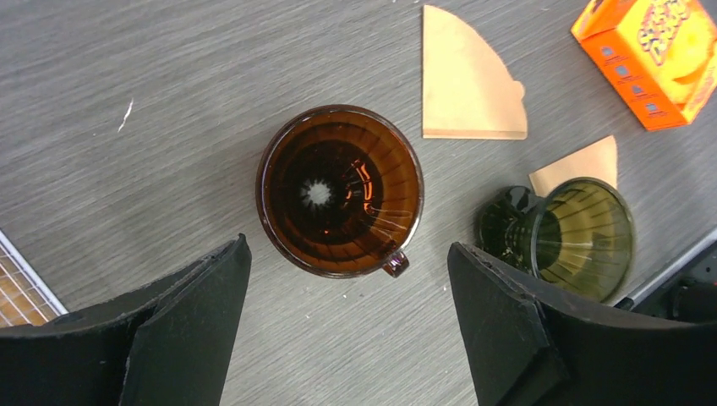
Q: Give the position of the brown paper coffee filter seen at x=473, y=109 in the camera frame (x right, y up, z backward), in cm.
A: [10.9, 8.9, -34.3]
